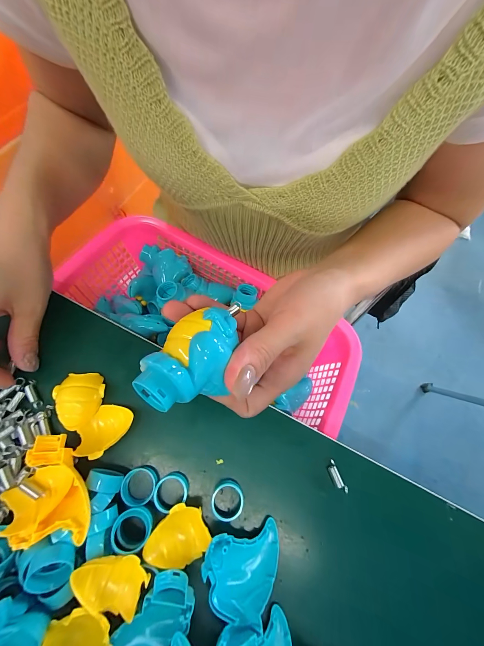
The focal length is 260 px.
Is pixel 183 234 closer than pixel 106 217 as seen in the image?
Yes

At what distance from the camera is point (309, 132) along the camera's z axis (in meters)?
0.148

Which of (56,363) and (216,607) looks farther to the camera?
(56,363)

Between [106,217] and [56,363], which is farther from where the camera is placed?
[106,217]

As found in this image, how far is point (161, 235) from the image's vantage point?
13.76 inches

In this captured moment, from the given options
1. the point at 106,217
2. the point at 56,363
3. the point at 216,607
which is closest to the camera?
the point at 216,607

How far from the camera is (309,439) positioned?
24.4cm

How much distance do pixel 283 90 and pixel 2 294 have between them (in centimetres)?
23.0

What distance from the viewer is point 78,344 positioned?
0.807 feet

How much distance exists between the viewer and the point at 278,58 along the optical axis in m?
0.129

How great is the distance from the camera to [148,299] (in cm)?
34.9

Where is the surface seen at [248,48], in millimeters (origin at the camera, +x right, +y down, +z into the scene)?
(3, -135, 129)

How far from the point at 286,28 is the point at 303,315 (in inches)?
5.38

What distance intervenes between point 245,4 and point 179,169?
0.282ft

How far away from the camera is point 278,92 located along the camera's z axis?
13.9cm

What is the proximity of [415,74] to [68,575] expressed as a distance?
13.54 inches

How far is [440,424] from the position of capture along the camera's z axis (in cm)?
102.8

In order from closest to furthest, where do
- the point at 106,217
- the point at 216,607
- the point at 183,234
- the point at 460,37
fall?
the point at 460,37 → the point at 216,607 → the point at 183,234 → the point at 106,217

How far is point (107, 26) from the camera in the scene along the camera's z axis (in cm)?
13.7

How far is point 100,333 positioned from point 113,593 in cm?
19.2

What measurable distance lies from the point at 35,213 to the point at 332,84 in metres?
0.230

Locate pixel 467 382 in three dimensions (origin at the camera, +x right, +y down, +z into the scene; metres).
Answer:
(0.925, 0.243, 1.078)

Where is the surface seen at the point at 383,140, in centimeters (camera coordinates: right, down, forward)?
(7.7, -10.0, 14.3)
